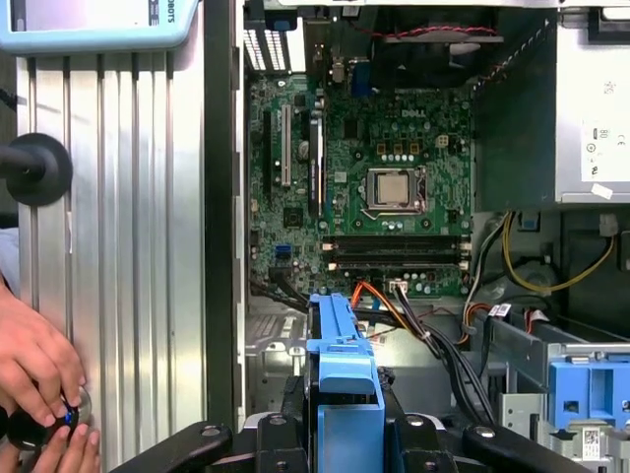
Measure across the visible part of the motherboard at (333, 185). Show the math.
Physical size ≈ 24.2 cm
Edges: (250, 183), (471, 189)
Size in pixels = sqrt((471 - 250)^2 + (189 - 183)^2) = 221 px
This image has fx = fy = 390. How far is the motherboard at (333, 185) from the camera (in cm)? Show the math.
Depth = focal length * physical size / size in pixels = 390 * 24.2 / 221 = 42.7 cm
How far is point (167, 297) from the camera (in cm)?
45.1
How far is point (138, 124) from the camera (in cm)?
44.6
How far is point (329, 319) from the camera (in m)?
0.192
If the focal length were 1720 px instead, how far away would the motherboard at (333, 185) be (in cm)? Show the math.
Depth = focal length * physical size / size in pixels = 1720 * 24.2 / 221 = 188.3 cm
